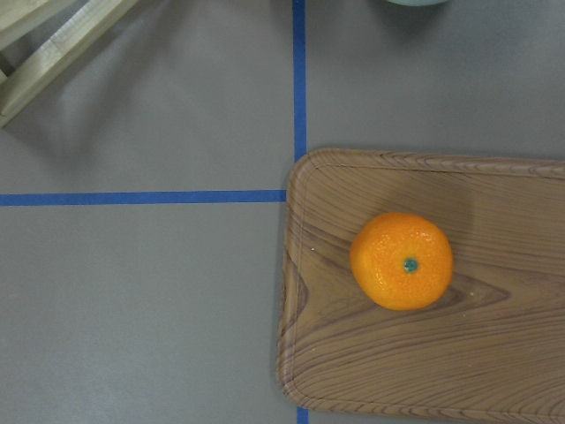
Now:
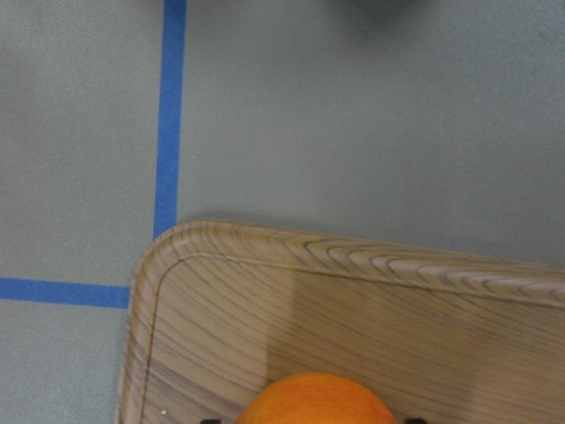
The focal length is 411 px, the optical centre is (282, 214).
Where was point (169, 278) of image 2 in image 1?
[311, 178]
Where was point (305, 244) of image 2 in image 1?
[380, 155]
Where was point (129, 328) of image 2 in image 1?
[288, 208]
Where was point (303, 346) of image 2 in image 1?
[383, 207]
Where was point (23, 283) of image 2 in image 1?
[224, 192]
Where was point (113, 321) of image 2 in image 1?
[276, 208]
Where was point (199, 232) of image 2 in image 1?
[324, 153]
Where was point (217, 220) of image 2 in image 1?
[330, 148]
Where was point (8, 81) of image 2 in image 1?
[208, 82]
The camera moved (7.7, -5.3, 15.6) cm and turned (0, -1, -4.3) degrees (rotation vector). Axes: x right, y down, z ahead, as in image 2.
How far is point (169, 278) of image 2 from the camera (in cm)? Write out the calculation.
Match in image 1: (311, 178)
Lens distortion: small
Corrected for the turn = (311, 178) rotated by (0, 1, 4.3) degrees = (321, 180)
Disparity in x = 321 - 169 = 152 px
Pixels from centre = 321 - 282 = 39 px
Depth = (focal length * move right - pixels from centre * move ahead) / disparity = (411 * 7.7 - 39 * 15.6) / 152 = (3164.7 - 608.4) / 152 = 2556.3 / 152 = 16.8 cm
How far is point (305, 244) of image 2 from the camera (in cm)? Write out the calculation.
Match in image 1: (380, 155)
Lens distortion: small
Corrected for the turn = (380, 155) rotated by (0, 1, 4.3) degrees = (392, 163)
Disparity in x = 392 - 305 = 87 px
Pixels from centre = 392 - 282 = 110 px
Depth = (focal length * move right - pixels from centre * move ahead) / disparity = (411 * 7.7 - 110 * 15.6) / 87 = (3164.7 - 1716) / 87 = 1448.7 / 87 = 16.7 cm
